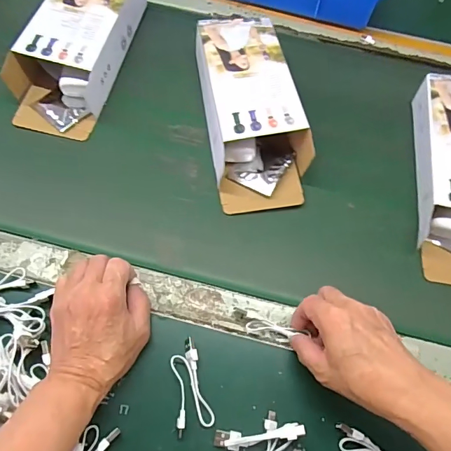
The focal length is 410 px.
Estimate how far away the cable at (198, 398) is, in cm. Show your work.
Edge pixels: (188, 337), (207, 427)
Real size ≈ 8.4 cm
Apparent size = sqrt((207 - 188)^2 + (427 - 337)^2) = 92 px
Distance from the camera = focal length * real size / apparent size = 410 * 8.4 / 92 = 37.4 cm
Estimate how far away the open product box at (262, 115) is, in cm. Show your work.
Edge pixels: (238, 16), (271, 209)
Real size ≈ 23.9 cm
Apparent size = sqrt((271 - 238)^2 + (209 - 16)^2) = 196 px
Distance from the camera = focal length * real size / apparent size = 410 * 23.9 / 196 = 50.0 cm
